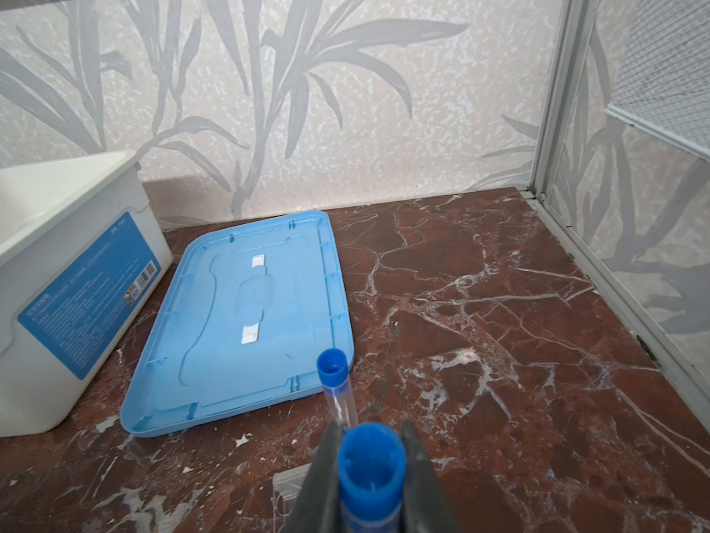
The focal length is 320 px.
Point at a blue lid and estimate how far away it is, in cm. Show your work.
Pixel: (251, 316)
Opposite edges: (146, 343), (345, 294)
Span in pixels = √((345 - 146)² + (343 - 294)²) = 205 px
Actual span ≈ 25.1 cm
Depth = focal length · actual span / span in pixels = 320 · 25.1 / 205 = 39.2 cm
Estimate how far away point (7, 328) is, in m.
0.286
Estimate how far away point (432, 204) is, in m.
0.579
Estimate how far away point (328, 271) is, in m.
0.466
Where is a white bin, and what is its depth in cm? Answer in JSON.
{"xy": [51, 256], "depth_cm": 32.7}
